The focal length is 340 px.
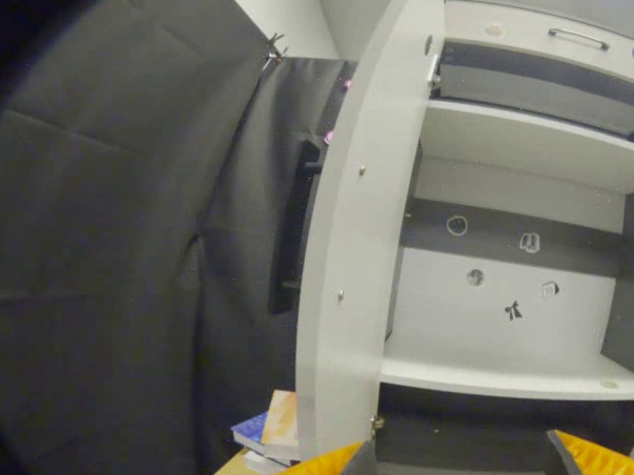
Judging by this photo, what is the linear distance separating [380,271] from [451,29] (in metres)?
0.590

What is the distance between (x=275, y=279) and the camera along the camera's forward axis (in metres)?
0.244

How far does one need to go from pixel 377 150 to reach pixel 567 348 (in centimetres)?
69.0

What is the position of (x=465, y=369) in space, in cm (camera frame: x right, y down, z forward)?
(22.6, 24.3, 46.1)

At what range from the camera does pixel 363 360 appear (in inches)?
13.14

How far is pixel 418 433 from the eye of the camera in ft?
1.757

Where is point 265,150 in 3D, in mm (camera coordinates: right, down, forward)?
(-181, -307, 1040)

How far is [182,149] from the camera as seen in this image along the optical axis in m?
0.903

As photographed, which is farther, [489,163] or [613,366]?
[489,163]

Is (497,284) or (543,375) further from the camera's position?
(497,284)

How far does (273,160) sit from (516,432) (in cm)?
104.7

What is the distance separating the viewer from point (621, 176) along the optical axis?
0.480m

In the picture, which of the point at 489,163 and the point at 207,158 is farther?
the point at 207,158

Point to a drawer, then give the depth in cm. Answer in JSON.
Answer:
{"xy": [575, 38], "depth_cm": 44.0}

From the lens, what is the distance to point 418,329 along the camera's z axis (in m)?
0.689

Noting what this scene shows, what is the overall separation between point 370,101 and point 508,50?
1.779 ft

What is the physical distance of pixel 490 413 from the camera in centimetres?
59.0

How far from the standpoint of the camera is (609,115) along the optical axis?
547 millimetres
